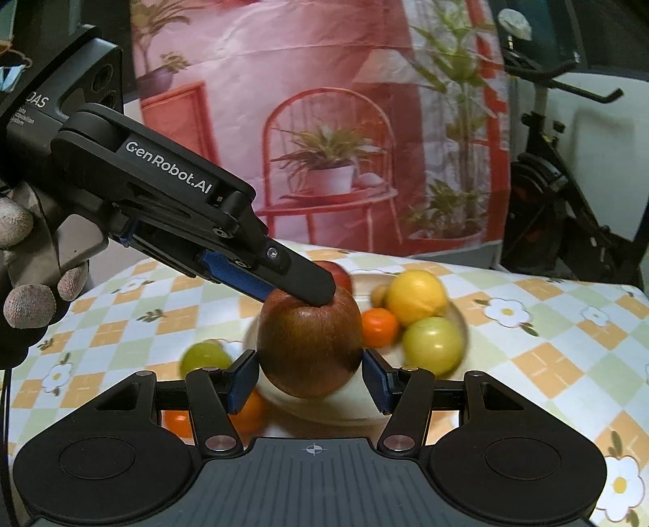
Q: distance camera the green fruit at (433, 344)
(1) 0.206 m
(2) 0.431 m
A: 1
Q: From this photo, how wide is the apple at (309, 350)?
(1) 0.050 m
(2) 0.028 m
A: 1
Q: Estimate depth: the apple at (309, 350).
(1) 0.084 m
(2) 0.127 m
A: 2
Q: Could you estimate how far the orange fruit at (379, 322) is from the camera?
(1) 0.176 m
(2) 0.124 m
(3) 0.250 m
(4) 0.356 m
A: 3
